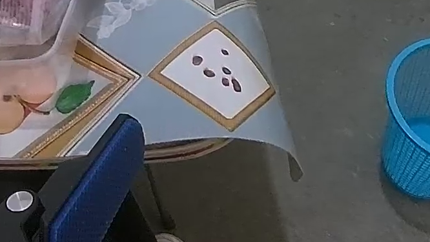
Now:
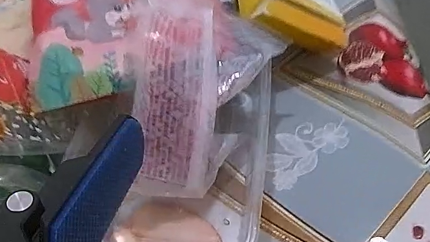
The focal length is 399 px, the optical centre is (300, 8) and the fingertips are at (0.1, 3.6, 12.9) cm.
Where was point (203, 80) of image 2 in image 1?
out of view
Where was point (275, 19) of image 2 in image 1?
out of view
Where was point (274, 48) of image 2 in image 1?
out of view
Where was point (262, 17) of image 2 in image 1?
out of view
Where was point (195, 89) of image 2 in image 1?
out of view
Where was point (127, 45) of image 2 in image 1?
out of view
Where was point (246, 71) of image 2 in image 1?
out of view
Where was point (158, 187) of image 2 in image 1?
[11, 35]
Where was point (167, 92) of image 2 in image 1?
out of view
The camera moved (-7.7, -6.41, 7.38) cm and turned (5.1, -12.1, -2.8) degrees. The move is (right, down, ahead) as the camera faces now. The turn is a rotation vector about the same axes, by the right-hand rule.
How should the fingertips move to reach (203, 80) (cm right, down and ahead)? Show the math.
Match in image 1: out of view, so can't triangulate
Depth ≈ 20.2 cm
Right of the camera ≈ -5.1 cm
Down from the camera ≈ 3.8 cm
Offset = (right, down, depth) - fingertips = (-5.1, 3.8, 20.2) - (0.1, 3.6, 12.9) = (-5.2, 0.2, 7.3) cm
Between the fingers? no
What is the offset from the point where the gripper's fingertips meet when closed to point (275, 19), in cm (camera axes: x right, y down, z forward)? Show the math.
Match in image 1: out of view, so can't triangulate
Depth ≈ 25.2 cm
Right of the camera = (x - centre x) × depth / focal length = (275 - 300) × 25.2 / 399 = -1.6 cm
Down from the camera = (y - centre y) × depth / focal length = (19 - 8) × 25.2 / 399 = 0.7 cm
Offset = (right, down, depth) - fingertips = (-1.6, 0.7, 25.2) - (0.1, 3.6, 12.9) = (-1.7, -2.9, 12.3) cm
Between the fingers? no
